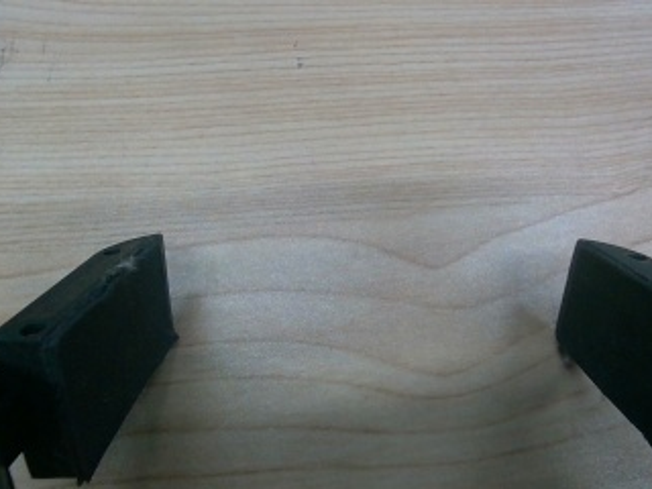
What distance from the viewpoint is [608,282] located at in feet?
0.24

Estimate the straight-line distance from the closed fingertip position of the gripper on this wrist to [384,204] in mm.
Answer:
19

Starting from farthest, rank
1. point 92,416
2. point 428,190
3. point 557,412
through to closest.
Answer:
point 428,190
point 557,412
point 92,416

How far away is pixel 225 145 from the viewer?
125 millimetres

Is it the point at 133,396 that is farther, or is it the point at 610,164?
the point at 610,164

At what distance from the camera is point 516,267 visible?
0.360ft

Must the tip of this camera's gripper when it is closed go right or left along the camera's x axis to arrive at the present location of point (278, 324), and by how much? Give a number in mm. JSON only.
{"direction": "left", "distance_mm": 20}

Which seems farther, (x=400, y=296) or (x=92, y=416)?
(x=400, y=296)

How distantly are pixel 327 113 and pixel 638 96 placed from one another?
0.09m

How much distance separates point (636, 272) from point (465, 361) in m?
0.04

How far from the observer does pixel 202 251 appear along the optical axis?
0.11 metres

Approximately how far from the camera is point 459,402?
0.318 ft

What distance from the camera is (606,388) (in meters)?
0.07

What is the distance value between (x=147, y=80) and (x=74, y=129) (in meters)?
0.03

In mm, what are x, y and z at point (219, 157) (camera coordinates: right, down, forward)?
(-30, -24, 124)

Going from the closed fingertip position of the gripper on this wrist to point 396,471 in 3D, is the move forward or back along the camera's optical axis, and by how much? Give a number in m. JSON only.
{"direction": "back", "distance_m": 0.022}

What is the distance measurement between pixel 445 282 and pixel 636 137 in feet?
0.24

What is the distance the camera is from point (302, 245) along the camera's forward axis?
0.11 m

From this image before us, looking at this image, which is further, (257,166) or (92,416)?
(257,166)

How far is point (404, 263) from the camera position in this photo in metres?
0.11

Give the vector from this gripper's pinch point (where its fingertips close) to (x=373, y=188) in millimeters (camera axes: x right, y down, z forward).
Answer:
(4, -23, 6)

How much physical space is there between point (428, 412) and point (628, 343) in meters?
0.04

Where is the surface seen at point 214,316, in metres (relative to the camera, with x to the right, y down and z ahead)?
(-0.026, 0.017, 0.105)

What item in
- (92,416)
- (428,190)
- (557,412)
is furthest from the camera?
(428,190)

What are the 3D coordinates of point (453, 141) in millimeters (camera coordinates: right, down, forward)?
(36, -29, 126)

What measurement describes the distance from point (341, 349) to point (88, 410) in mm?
54

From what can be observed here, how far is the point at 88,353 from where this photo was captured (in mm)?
64
